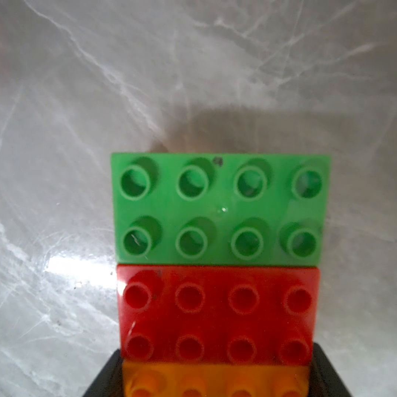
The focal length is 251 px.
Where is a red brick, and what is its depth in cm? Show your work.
Pixel: (217, 315)
Endpoints: (118, 314), (315, 317)
Apparent size = √((315 − 118)² + (317 − 314)²) = 197 px
True size ≈ 6.1 cm
Distance from the camera = focal length × true size ÷ apparent size = 251 × 6.1 ÷ 197 = 7.8 cm
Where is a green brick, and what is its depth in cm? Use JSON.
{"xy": [222, 211], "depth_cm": 7.2}
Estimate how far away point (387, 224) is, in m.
0.11
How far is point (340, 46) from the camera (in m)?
0.10
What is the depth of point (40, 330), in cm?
12.8
